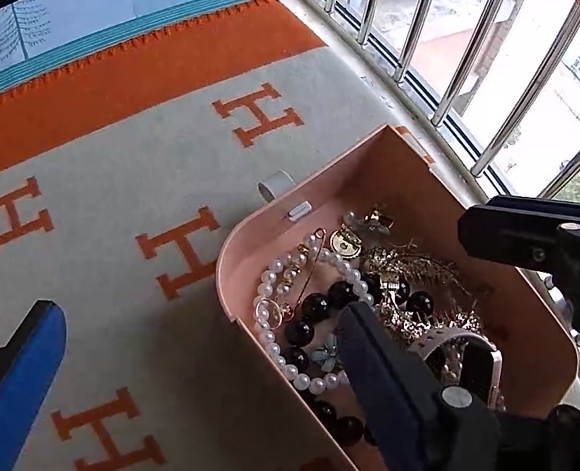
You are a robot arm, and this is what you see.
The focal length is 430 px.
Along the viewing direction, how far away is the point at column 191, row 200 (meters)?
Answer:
0.249 meters.
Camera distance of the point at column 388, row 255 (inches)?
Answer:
9.5 inches.
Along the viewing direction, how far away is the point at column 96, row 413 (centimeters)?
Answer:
19.1 centimeters.
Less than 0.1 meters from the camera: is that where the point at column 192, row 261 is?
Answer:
No.
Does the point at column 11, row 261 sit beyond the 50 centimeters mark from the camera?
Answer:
No.
